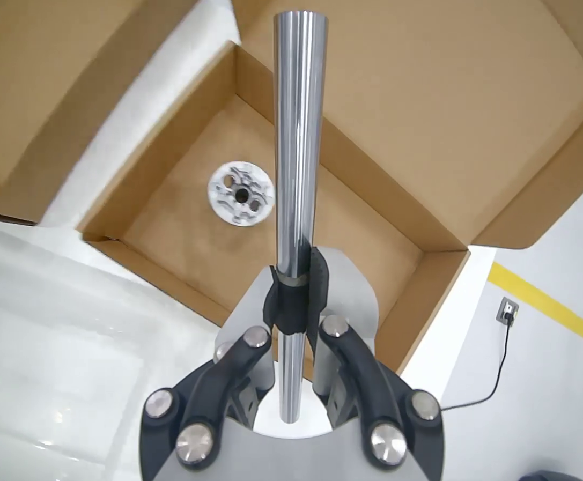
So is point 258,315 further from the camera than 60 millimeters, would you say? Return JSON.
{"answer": true}
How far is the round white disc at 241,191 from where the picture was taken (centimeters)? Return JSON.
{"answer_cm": 23.5}
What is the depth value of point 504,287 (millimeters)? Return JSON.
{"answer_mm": 1001}
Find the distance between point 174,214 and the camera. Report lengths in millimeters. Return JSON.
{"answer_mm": 274}
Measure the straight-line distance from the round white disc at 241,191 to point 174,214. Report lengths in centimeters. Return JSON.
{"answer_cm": 8.9}
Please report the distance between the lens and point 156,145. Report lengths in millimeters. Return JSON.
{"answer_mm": 218}
